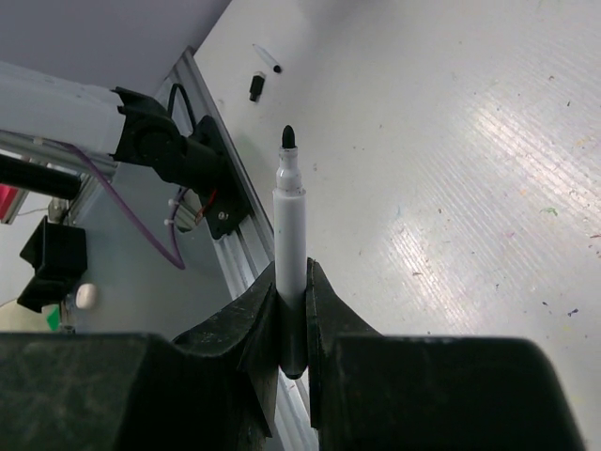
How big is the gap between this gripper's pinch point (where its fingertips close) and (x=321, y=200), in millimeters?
245

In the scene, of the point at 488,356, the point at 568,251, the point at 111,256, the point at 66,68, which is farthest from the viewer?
the point at 111,256

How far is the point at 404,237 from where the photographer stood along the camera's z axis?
321mm

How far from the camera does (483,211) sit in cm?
28.4

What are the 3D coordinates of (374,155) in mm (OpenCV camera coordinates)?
(65, -67, 360)

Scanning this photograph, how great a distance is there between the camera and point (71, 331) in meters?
0.70

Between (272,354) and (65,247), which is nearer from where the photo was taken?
(272,354)

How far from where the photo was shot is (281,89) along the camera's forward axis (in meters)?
0.47

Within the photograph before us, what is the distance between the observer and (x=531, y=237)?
259 millimetres

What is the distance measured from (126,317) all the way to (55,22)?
1.538 ft

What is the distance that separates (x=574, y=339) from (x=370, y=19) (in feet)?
1.17

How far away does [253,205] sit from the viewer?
0.46m

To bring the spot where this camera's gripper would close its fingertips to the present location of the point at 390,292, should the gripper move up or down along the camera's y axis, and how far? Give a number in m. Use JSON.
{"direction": "down", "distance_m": 0.041}

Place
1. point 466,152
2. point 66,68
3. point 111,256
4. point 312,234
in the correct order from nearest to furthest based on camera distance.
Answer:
point 466,152
point 312,234
point 66,68
point 111,256

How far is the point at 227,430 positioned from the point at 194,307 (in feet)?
1.48

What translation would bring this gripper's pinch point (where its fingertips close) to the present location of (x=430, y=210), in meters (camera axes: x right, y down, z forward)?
(0.109, -0.029, 0.162)

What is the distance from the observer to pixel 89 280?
717 mm

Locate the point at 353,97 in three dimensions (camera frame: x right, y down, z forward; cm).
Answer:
(4.9, -13.5, 39.3)

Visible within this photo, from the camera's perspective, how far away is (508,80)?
0.962ft

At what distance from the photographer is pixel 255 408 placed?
0.252ft

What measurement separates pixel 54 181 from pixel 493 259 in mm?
926

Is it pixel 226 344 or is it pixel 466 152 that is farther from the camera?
pixel 466 152

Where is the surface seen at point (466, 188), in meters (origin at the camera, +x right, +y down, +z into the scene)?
(0.128, -0.029, 0.296)

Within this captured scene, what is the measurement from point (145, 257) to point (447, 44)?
523 millimetres

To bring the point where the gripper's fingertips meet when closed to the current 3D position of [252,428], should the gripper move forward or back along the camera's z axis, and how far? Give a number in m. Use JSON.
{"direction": "back", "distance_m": 0.073}

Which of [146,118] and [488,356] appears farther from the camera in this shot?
[146,118]

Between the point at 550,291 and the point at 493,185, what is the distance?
3.40 inches
